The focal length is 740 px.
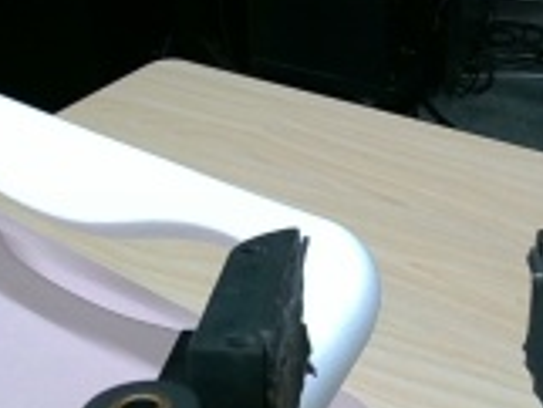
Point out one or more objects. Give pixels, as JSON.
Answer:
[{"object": "handle", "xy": [62, 170]}]

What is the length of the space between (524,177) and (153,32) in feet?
4.070

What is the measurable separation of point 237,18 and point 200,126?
1239mm

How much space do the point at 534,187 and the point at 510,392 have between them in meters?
0.197

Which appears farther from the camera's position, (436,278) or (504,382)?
(436,278)

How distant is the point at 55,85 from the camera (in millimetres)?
1448

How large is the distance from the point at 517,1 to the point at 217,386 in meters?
2.260

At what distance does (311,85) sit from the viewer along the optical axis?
1.809 m

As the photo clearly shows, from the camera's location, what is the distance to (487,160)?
55.1 cm

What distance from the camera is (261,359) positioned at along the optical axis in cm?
7.1

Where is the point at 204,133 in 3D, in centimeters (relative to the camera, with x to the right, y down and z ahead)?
(-5.4, -5.9, 62.8)

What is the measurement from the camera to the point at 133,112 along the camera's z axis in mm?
671

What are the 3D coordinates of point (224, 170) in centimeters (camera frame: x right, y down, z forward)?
(-3.4, -2.5, 57.4)

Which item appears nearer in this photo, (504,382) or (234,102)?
(504,382)

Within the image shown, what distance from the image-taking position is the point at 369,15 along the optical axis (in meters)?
1.650

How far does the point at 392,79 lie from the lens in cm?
172.3

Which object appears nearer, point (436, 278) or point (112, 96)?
point (436, 278)

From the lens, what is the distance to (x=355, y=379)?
0.388 m
